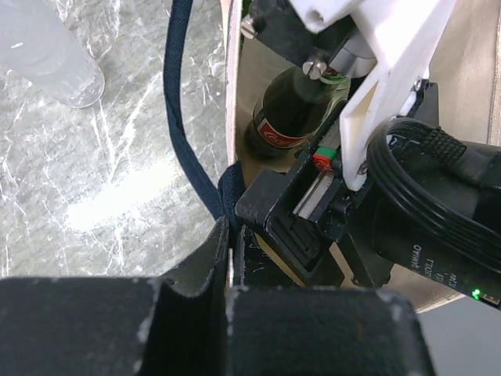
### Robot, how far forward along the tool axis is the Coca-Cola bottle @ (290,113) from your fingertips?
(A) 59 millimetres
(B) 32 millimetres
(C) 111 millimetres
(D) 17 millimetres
(C)

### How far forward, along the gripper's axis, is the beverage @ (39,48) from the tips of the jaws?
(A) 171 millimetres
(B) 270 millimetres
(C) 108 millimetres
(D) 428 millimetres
(A)

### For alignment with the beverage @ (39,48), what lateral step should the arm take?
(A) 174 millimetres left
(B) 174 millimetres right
(A)

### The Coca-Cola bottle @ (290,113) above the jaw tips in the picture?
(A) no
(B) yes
(B)

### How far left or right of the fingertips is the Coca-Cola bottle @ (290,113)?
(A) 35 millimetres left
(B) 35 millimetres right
(B)

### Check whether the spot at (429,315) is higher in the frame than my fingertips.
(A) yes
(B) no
(B)

